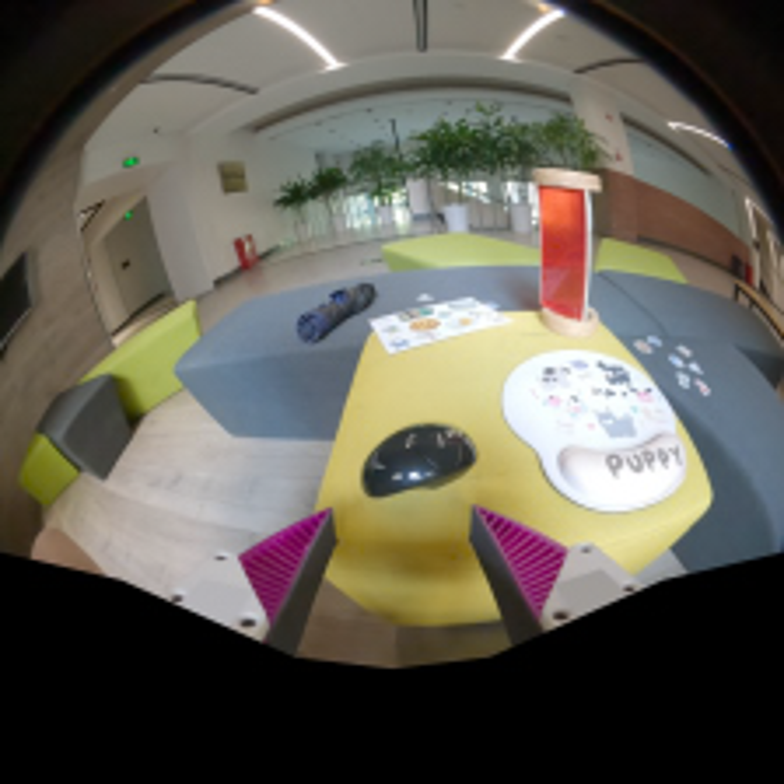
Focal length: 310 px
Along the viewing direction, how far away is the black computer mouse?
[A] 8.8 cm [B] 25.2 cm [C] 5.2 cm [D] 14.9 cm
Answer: [B] 25.2 cm
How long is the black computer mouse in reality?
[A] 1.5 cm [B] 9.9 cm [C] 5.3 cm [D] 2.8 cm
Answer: [B] 9.9 cm
